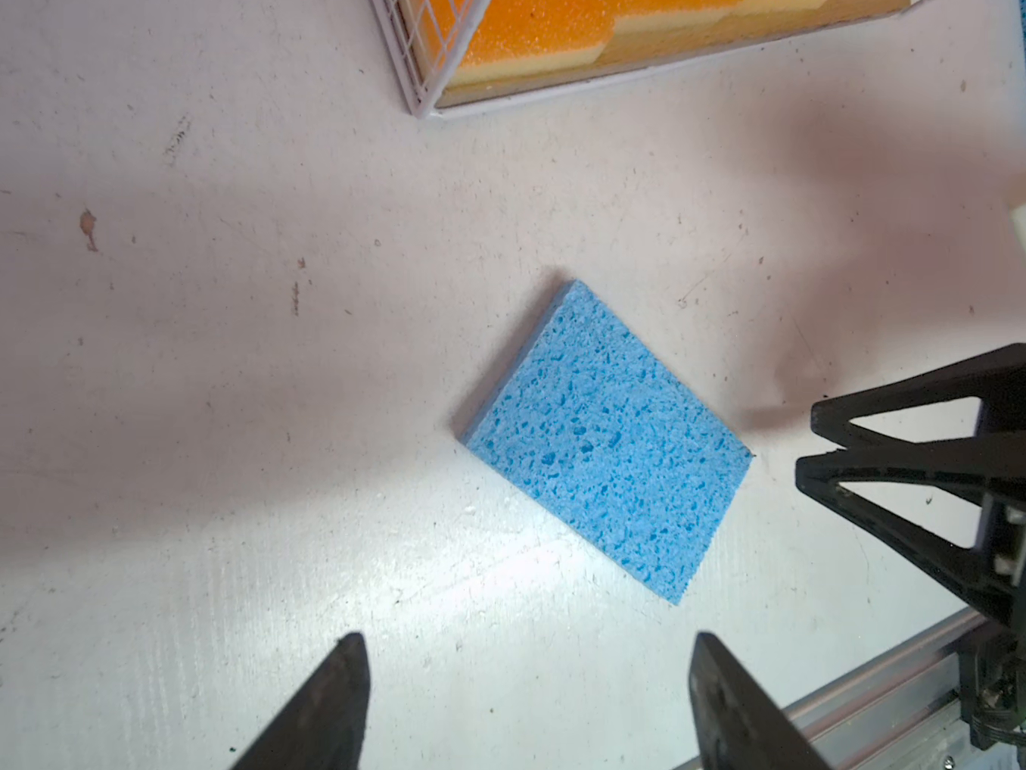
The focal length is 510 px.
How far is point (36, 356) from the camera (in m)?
0.142
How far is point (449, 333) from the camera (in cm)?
19.1
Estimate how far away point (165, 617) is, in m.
0.155
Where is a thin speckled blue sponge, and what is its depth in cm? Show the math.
Position in the image: (596, 434)
Endpoints: (562, 520), (673, 375)
Size in the image = sqrt((673 - 562)**2 + (520 - 375)**2) = 183 px
Real size ~ 7.4 cm
Depth = focal length * real size / size in the image = 510 * 7.4 / 183 = 20.6 cm
